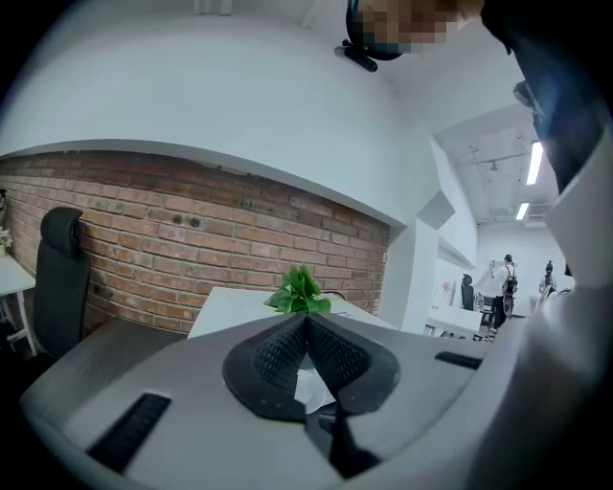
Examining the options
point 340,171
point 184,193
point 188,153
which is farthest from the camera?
point 340,171

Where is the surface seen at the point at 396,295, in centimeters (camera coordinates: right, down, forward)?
(54.4, 31.7, 76.7)

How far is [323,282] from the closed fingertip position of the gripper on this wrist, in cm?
58.6

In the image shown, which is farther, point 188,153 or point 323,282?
point 323,282

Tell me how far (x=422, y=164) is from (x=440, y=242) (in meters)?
0.956

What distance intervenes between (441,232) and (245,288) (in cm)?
165.0

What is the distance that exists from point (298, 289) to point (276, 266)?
29.9cm

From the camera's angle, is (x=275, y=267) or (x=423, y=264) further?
(x=423, y=264)

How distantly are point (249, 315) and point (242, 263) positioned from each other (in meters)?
0.294

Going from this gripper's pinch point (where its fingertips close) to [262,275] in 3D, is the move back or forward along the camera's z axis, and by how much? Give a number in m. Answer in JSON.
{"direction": "forward", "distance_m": 0.445}

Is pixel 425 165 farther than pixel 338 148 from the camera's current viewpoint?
Yes

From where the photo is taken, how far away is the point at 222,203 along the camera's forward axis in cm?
49.1

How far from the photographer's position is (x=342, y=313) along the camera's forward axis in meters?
0.353

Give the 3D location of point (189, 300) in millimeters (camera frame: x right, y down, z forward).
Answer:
(-434, 215, 428)

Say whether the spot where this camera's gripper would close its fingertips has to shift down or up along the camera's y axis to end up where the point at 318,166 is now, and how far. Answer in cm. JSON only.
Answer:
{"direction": "up", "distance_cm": 34.9}

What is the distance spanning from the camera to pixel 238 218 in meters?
0.516

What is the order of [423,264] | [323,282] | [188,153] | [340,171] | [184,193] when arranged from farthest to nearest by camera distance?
[423,264]
[323,282]
[340,171]
[184,193]
[188,153]

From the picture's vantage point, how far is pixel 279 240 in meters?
0.586

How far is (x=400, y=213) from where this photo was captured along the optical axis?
0.750 meters

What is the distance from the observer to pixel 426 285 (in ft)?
2.575

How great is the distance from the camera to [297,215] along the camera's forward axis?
24.44 inches

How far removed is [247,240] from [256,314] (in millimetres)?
324

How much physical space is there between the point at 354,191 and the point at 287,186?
0.291 meters

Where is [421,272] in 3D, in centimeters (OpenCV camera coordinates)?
(72.3, 18.3, 75.4)

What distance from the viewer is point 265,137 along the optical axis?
0.427 meters

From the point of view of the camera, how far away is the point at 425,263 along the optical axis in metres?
0.775

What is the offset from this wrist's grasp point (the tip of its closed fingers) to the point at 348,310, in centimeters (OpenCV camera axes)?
(11.1, 13.9, 27.0)
